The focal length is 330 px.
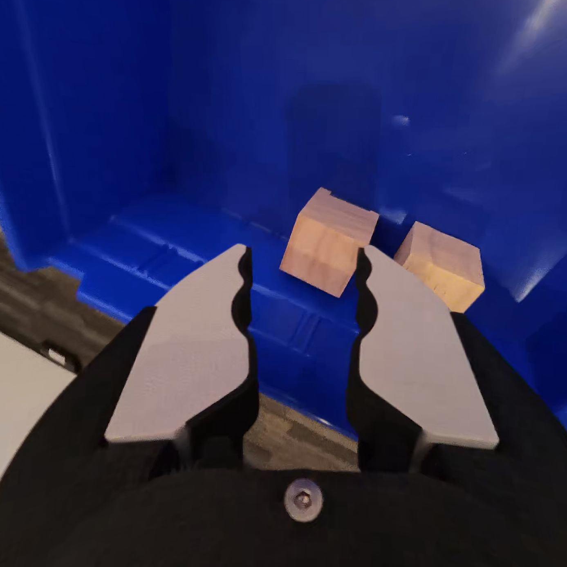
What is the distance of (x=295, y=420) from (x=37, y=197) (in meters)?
1.821

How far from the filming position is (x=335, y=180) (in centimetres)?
18.6

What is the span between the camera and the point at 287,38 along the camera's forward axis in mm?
155

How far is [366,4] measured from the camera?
0.135 metres

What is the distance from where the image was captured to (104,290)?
0.169 meters

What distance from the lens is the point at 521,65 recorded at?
4.92 inches

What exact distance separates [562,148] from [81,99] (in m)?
0.218

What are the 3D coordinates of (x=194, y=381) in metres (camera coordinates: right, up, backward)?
(-0.019, -0.021, -0.074)

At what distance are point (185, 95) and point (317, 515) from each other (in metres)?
0.212

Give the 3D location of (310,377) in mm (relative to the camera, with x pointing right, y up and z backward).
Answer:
(14, -45, -160)

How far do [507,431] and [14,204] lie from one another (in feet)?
0.643

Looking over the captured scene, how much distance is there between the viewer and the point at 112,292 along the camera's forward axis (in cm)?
16.9

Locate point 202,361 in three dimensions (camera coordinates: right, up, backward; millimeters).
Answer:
(-18, -18, -79)

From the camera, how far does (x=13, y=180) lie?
0.148m

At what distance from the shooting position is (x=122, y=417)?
0.068 meters

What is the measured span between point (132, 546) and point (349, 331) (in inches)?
5.76

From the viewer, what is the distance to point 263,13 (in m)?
0.153
